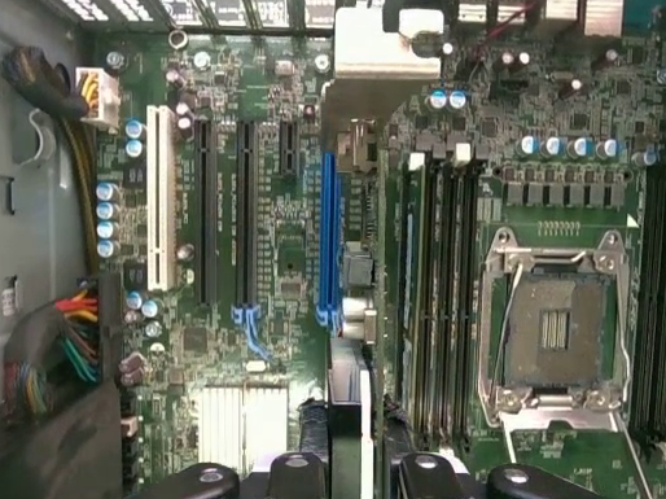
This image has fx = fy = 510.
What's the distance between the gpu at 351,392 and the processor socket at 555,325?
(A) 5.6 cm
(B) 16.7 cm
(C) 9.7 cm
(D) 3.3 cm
(B)
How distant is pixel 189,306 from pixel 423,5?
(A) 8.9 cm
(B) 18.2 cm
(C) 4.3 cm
(B)
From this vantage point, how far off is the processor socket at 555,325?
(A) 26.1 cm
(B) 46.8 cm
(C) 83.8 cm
(A)
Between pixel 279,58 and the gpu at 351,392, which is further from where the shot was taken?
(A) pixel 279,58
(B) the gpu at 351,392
(A)
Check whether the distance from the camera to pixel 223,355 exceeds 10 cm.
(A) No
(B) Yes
(B)
